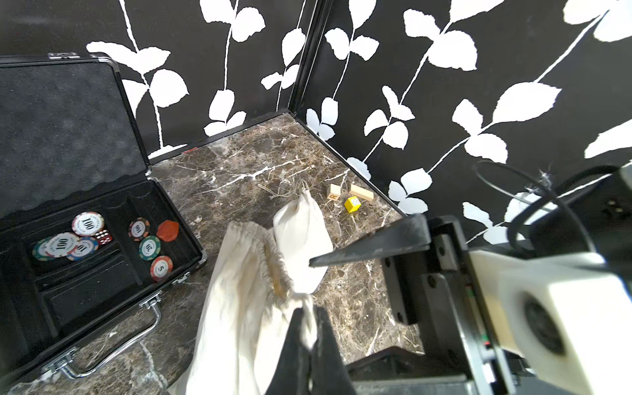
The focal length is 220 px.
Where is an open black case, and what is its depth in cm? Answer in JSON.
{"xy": [86, 273], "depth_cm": 34.4}
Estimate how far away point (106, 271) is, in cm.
36.1
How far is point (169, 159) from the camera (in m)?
0.529
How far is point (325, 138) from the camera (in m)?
0.846
